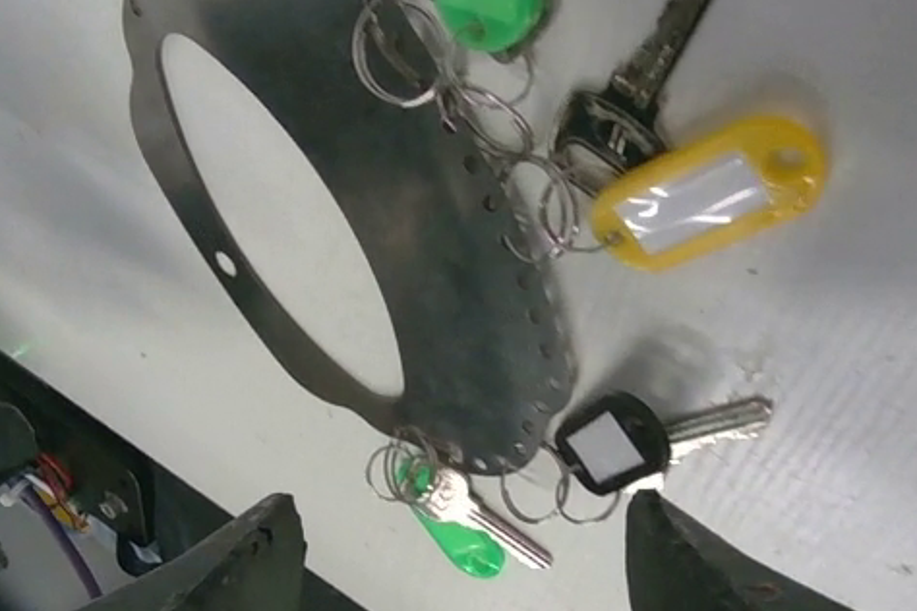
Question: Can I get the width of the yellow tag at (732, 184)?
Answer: 21 mm

